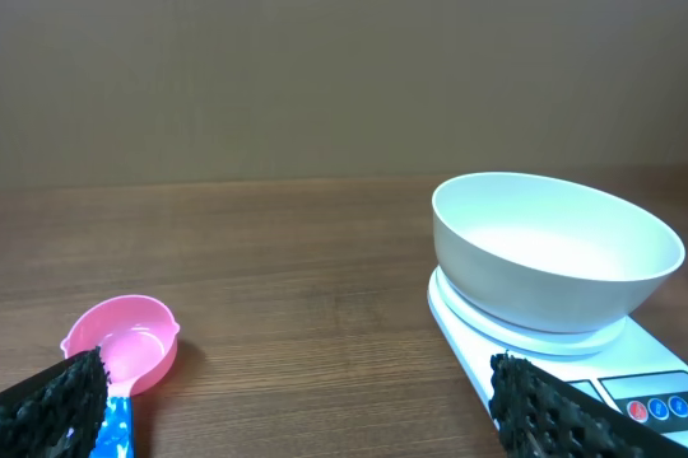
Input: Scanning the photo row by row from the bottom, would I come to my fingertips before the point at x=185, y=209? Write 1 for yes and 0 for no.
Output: 1.
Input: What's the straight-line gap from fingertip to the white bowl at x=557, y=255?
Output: Around 35.3 centimetres to the white bowl.
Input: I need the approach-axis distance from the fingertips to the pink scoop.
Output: Close to 18.6 centimetres.
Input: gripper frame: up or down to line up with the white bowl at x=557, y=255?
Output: In the gripper frame, the vertical direction toward the white bowl at x=557, y=255 is down.
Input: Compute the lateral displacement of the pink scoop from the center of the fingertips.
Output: About 13.9 centimetres to the left, I think.
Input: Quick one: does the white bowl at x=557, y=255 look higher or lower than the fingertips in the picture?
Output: The white bowl at x=557, y=255 is higher in the picture.
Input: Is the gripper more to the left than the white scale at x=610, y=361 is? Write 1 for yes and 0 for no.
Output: 1
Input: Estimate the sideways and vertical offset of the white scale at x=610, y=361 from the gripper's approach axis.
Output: Move 21.5 centimetres to the right and 13.9 centimetres down.
